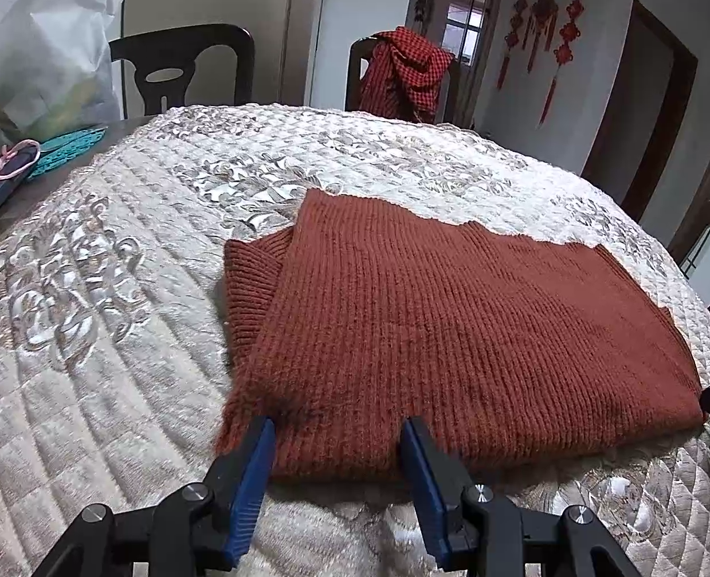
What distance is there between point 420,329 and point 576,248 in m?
0.246

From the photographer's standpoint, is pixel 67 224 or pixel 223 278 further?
pixel 67 224

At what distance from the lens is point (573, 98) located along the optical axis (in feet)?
6.154

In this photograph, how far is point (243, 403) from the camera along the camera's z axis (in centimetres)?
12.2

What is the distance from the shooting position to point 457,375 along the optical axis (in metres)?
0.145

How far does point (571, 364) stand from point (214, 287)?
0.668 ft

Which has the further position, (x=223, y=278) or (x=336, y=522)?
(x=223, y=278)

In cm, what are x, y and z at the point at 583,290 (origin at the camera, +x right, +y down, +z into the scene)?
(18.4, -0.4, 24.3)

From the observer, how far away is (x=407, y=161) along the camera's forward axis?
41.6 cm

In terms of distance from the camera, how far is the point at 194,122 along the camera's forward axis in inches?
17.93

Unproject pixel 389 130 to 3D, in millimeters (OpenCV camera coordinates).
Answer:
(57, -253, 526)

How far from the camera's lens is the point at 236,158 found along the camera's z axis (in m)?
0.345

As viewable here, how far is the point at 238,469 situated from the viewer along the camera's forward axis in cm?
8.3

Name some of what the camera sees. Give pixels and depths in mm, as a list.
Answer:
- rust-red knitted sweater (454, 329): 164 mm
- ribbed cuff (247, 282): 173 mm
- round table (53, 340): 142 mm
- red checked cloth (406, 77): 1024 mm

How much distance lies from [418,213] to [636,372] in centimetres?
21.7

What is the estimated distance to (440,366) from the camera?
0.482 ft

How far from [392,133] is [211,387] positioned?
47.9cm

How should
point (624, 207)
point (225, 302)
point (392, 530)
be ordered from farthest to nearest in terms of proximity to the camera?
1. point (624, 207)
2. point (225, 302)
3. point (392, 530)
